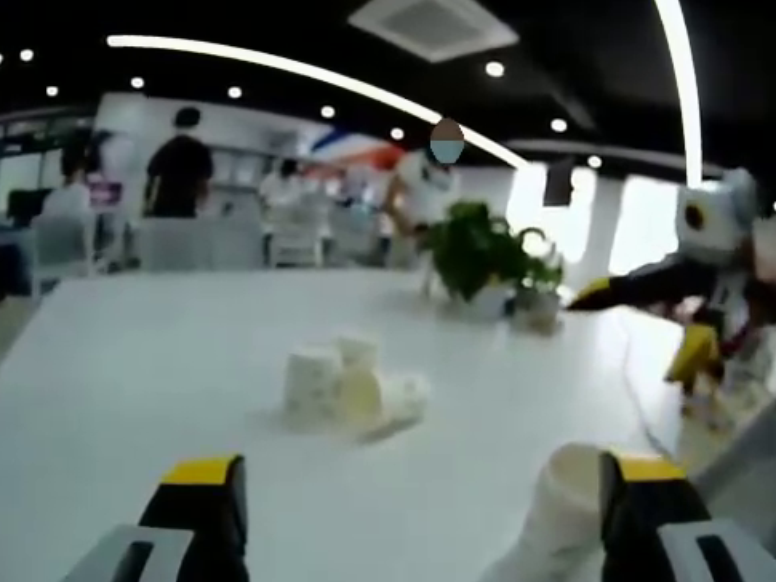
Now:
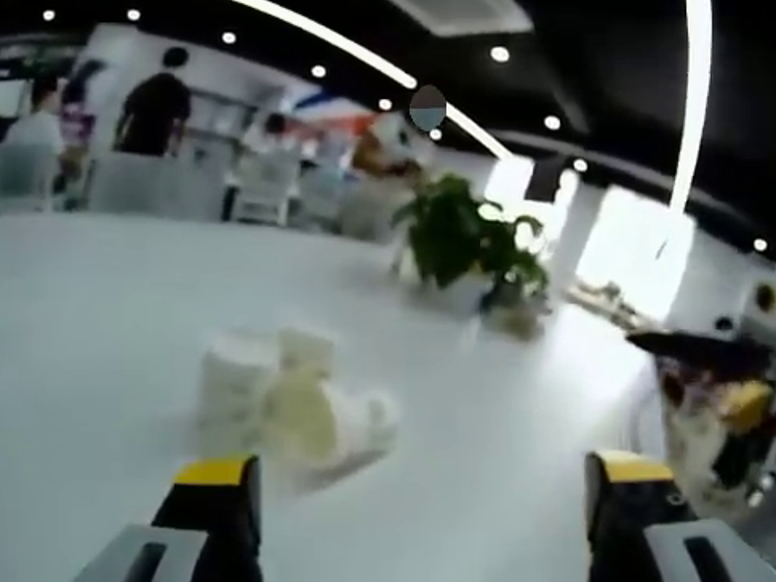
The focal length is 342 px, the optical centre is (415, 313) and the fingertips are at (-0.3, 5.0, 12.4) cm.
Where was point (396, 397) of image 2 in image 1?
[429, 379]
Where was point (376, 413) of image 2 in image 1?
[409, 387]
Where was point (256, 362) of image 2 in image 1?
[326, 355]
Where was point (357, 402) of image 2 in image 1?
[395, 381]
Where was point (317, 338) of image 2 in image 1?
[363, 342]
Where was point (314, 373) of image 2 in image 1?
[366, 365]
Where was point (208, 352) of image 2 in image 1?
[290, 353]
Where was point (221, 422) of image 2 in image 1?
[307, 400]
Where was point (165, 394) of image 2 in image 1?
[248, 397]
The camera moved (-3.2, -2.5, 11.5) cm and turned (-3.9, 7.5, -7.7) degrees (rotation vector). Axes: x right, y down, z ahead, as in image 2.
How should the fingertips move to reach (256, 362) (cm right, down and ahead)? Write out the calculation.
Same point in image 1: (326, 355)
Lens distortion: small
Corrected for the turn = (326, 355) rotated by (3.9, -7.5, 7.7) degrees = (273, 317)
Parallax in y = 317 - 362 = -45 px
Pixels from centre = 317 - 313 = 4 px
Depth = (focal length * move down - pixels from centre * move ahead) / parallax = (342 * (-2.5) - 4 * 11.5) / (-45) = (-855 - 46) / (-45) = -901 / (-45) = 20.0 cm
Right of the camera ≈ -10.2 cm
Down from the camera ≈ 3.1 cm
Offset = (right, down, depth) - fingertips = (-10.2, 3.1, 20.0) - (-0.3, 5.0, 12.4) = (-9.9, -1.9, 7.6) cm
Between the fingers? no
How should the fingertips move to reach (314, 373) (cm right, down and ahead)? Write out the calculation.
Same point in image 1: (366, 365)
Lens distortion: small
Corrected for the turn = (366, 365) rotated by (3.9, -7.5, 7.7) degrees = (315, 332)
Parallax in y = 332 - 373 = -41 px
Pixels from centre = 332 - 313 = 19 px
Depth = (focal length * move down - pixels from centre * move ahead) / parallax = (342 * (-2.5) - 19 * 11.5) / (-41) = (-855 - 218.5) / (-41) = -1073.5 / (-41) = 26.2 cm
Right of the camera ≈ -8.1 cm
Down from the camera ≈ 4.7 cm
Offset = (right, down, depth) - fingertips = (-8.1, 4.7, 26.2) - (-0.3, 5.0, 12.4) = (-7.8, -0.3, 13.8) cm
Between the fingers? no
